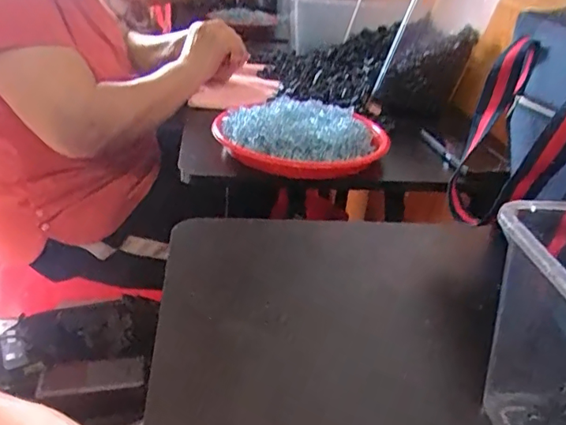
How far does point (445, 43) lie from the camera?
3.035 feet

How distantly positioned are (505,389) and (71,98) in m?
0.639

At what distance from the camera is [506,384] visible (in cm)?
37.5

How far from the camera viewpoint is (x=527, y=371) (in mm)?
384

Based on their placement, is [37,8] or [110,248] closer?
[37,8]

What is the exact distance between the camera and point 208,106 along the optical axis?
2.944 feet

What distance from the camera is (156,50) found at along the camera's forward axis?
105.6 centimetres

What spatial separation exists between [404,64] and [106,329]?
0.658m

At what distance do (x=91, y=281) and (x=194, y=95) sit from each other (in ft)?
1.253

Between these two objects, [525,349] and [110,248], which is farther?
[110,248]

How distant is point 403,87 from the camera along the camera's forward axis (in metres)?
0.927

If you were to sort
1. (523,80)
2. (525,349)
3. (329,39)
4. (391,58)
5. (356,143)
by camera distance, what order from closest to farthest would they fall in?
(525,349) → (523,80) → (356,143) → (391,58) → (329,39)

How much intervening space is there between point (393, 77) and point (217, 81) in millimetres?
323

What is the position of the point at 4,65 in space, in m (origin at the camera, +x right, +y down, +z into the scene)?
(-0.383, -0.202, 0.732)

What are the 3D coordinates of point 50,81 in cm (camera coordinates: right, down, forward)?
(-32.0, -18.0, 73.2)

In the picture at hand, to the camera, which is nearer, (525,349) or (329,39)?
(525,349)

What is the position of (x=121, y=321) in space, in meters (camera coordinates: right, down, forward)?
(-0.232, 0.157, 0.766)

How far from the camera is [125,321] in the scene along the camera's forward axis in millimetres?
765

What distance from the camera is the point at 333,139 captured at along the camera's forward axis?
2.276 feet

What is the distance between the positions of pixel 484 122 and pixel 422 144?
0.284 meters

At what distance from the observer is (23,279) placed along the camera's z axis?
0.973 metres

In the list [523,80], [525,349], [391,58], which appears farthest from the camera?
[391,58]

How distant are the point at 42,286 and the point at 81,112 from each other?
1.318 feet
